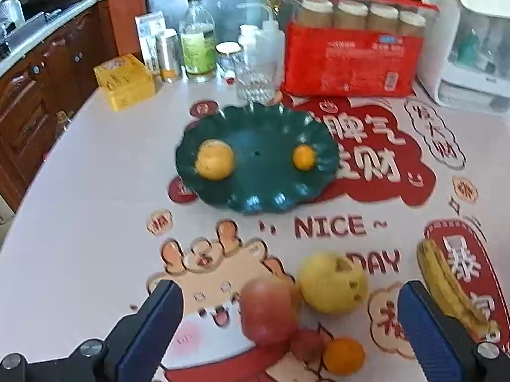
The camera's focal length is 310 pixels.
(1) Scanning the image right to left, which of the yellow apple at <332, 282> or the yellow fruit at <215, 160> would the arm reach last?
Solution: the yellow fruit
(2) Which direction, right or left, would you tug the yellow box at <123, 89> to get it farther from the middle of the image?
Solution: left
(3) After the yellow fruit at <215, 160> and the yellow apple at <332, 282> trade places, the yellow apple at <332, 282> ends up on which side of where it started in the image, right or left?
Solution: left
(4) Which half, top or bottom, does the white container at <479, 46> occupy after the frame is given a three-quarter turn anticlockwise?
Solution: bottom
